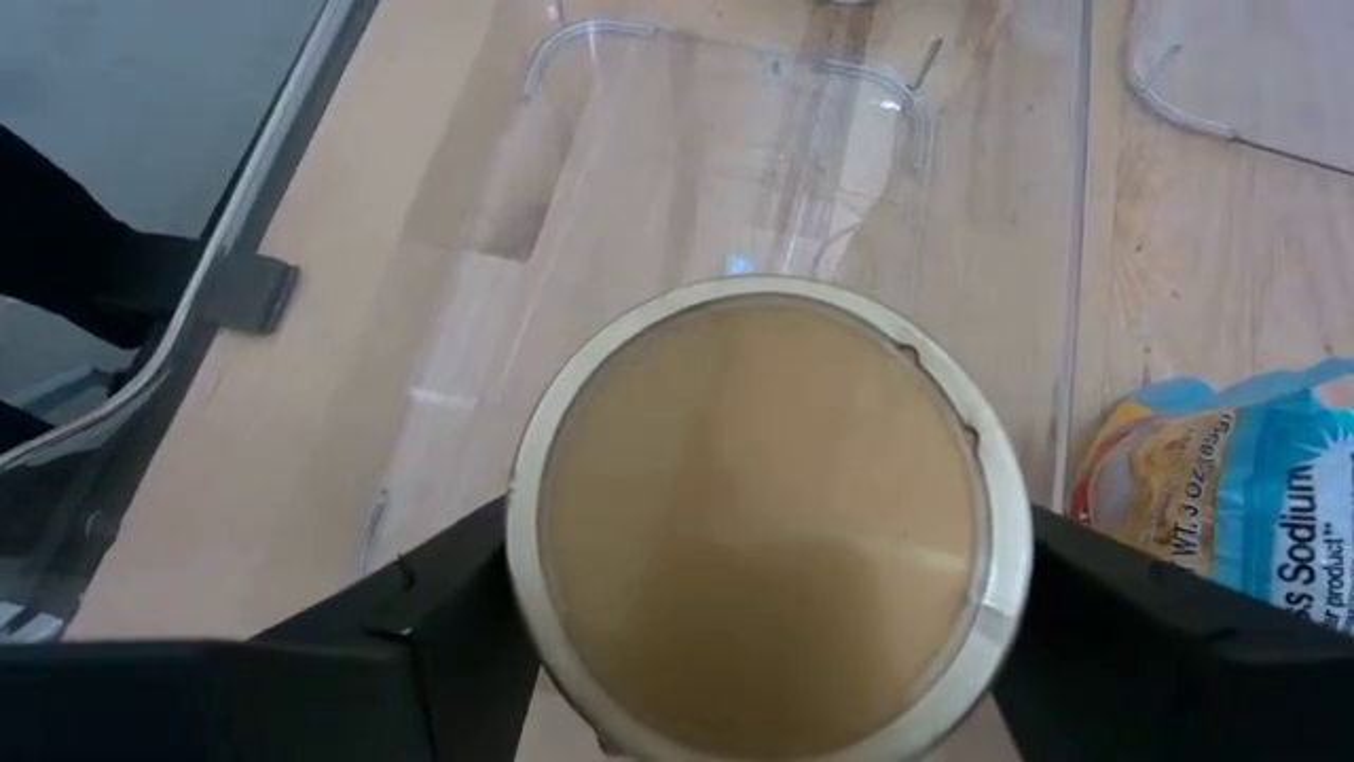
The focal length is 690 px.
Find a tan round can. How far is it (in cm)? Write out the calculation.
Location: (773, 536)
Edges: (508, 518), (1029, 518)
Apparent size = 1029 - 508 = 521 px
True size: about 5.9 cm
Distance from the camera = focal length * true size / apparent size = 690 * 5.9 / 521 = 7.8 cm
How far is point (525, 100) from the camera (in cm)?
24.7
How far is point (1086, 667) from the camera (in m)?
0.070
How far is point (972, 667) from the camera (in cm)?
7.0
